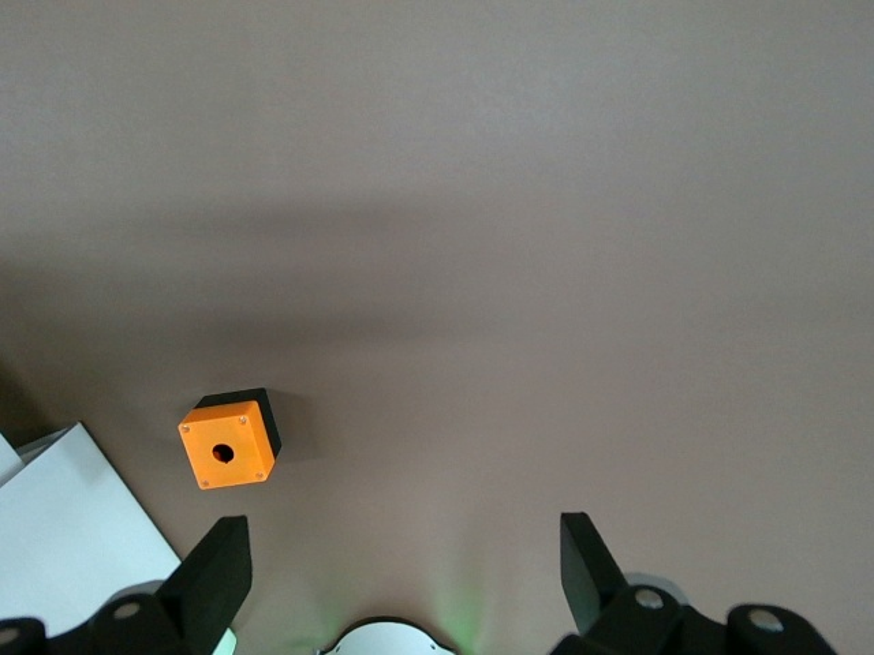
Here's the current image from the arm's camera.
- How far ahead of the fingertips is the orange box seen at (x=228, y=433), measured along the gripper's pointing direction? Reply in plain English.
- About 356 millimetres.
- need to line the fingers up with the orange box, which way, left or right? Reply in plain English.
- I'd say left.
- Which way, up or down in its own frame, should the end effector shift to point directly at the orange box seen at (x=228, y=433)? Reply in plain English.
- It's down in the gripper's frame.
